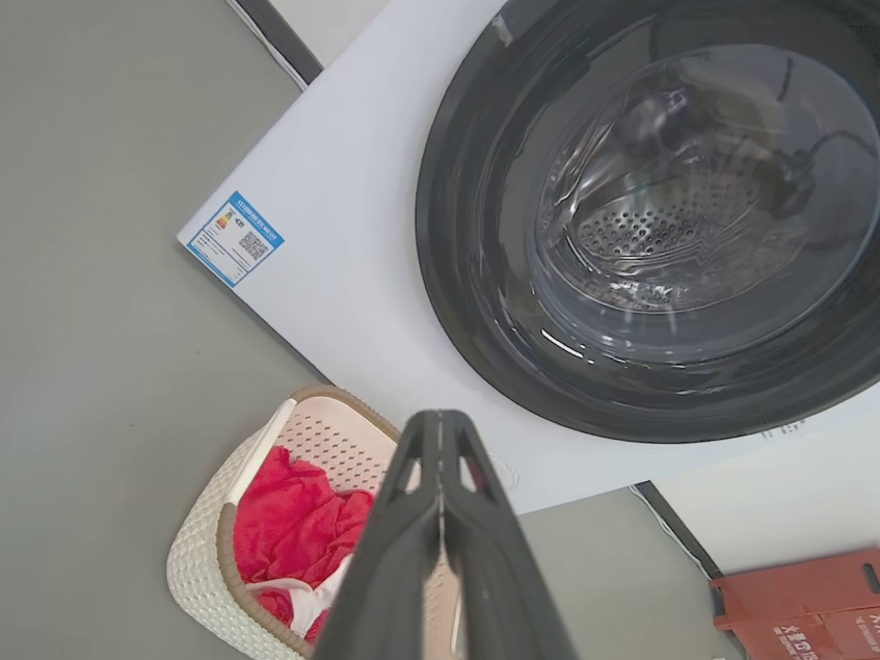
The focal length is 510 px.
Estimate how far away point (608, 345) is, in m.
0.608
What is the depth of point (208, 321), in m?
0.634
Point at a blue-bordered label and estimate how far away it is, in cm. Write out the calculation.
Pixel: (238, 239)
Opposite edges: (211, 218), (258, 265)
Size in pixels = sqrt((258 - 211)^2 + (265 - 218)^2) = 66 px
Actual size: about 7.7 cm
Depth = focal length * actual size / size in pixels = 510 * 7.7 / 66 = 59.5 cm
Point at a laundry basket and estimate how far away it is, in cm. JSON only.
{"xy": [326, 426], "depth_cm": 58.6}
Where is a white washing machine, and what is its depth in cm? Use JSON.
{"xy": [663, 227], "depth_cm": 54.0}
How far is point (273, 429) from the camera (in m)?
0.448
